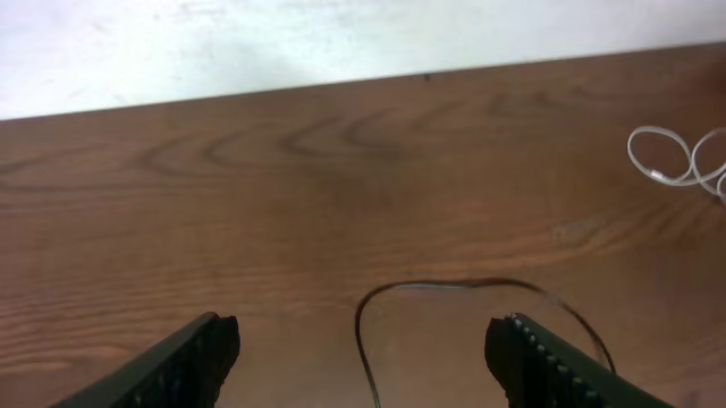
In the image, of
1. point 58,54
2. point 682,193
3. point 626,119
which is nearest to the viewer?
point 58,54

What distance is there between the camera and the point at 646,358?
0.447 meters

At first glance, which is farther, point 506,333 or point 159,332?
point 159,332

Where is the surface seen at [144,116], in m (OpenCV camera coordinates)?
(-0.325, -0.130, 0.537)

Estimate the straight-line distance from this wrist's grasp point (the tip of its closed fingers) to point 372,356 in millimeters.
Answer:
359

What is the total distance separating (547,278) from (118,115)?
64.4 cm

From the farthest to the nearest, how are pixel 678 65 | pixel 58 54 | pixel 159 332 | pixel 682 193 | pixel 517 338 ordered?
pixel 678 65
pixel 682 193
pixel 58 54
pixel 159 332
pixel 517 338

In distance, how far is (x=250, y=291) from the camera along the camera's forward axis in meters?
0.445

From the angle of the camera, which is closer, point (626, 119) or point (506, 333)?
point (506, 333)

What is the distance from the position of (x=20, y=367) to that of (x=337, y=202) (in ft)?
1.288

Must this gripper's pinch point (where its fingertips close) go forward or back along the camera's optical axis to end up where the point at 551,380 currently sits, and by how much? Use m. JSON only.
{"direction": "back", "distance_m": 0.023}

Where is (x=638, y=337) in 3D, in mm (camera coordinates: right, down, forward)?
(341, 167, 457)

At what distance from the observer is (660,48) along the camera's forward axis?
69.0 centimetres

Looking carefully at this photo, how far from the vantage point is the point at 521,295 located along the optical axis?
0.469m

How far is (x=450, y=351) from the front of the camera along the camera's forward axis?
1.422ft

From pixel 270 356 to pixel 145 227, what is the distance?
0.231 meters

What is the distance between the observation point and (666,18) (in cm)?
62.4

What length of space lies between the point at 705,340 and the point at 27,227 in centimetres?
86.4

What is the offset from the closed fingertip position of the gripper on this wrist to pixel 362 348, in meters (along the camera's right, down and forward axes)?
(-0.003, 0.134, 0.333)

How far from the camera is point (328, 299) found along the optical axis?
44.8cm

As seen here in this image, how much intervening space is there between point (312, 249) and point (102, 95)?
37.3 centimetres

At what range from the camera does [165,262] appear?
452 millimetres

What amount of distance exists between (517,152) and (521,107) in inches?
3.62

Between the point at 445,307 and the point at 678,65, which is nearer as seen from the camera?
the point at 445,307

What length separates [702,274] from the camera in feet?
1.638

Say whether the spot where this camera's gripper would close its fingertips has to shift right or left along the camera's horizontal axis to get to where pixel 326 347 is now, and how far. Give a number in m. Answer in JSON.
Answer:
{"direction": "left", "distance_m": 0.045}

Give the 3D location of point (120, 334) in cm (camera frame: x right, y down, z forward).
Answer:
(-27.8, 14.8, 41.3)
